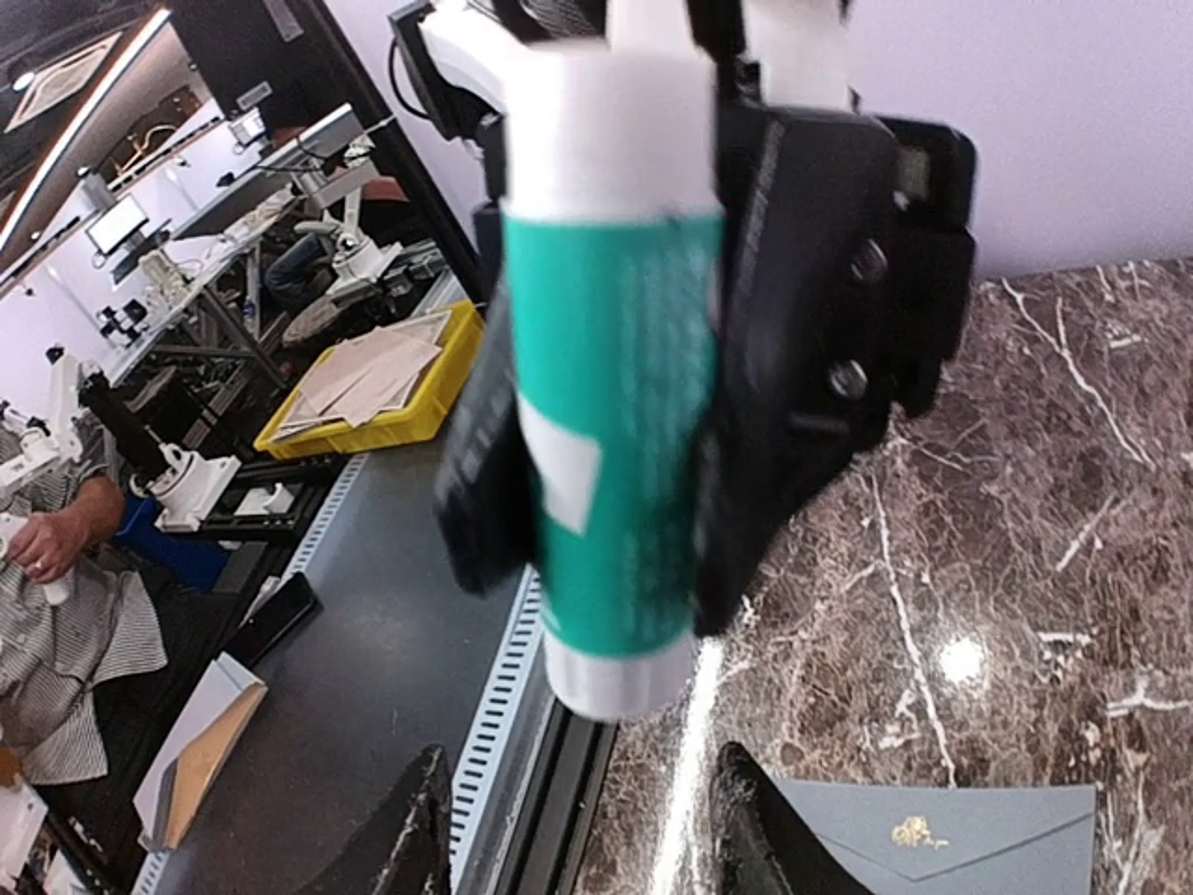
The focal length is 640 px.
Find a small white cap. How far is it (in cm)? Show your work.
Location: (603, 688)
Edge pixels: (549, 675), (689, 678)
Size in pixels = sqrt((689 - 549)^2 + (678 - 675)^2) = 140 px
True size ≈ 1.7 cm
Distance from the camera = focal length * true size / size in pixels = 640 * 1.7 / 140 = 7.8 cm
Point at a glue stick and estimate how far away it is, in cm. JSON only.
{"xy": [610, 204], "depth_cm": 4.7}
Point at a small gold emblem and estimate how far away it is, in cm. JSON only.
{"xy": [914, 834], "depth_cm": 29.6}
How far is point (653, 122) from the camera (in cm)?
4.5
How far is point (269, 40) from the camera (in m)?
0.68
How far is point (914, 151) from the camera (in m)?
0.10
